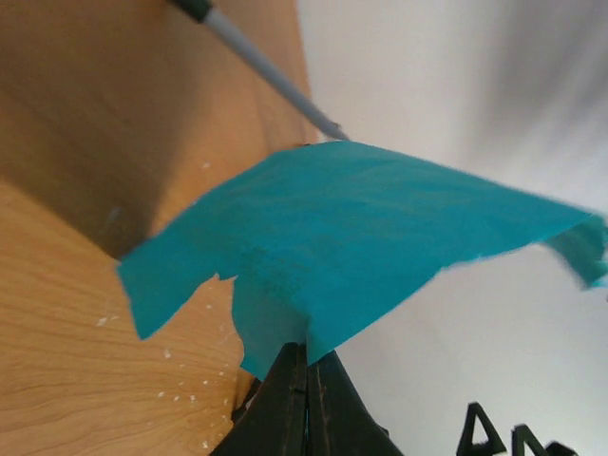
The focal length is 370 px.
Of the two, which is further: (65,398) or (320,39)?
(320,39)

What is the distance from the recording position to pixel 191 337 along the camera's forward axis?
1.086ft

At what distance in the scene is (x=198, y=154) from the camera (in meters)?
0.306

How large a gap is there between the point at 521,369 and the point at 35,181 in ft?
3.308

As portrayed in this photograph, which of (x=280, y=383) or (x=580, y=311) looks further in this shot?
(x=580, y=311)

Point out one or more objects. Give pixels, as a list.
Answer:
- blue sheet [361, 228]

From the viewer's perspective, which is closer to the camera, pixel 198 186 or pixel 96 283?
pixel 96 283

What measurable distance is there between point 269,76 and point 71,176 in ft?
0.545

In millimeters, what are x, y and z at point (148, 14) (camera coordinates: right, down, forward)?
(-93, -131, 225)

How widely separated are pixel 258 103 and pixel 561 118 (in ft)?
1.806

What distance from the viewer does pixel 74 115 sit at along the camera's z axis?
0.591 feet

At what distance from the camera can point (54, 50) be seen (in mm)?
166

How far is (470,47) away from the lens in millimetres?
551

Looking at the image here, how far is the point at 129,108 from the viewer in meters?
0.218

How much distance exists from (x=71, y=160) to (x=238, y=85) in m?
0.222

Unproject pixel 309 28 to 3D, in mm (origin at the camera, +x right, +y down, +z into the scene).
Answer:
(13, -315, 579)

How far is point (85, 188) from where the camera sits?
19.3cm

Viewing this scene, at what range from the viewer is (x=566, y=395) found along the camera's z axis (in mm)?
827
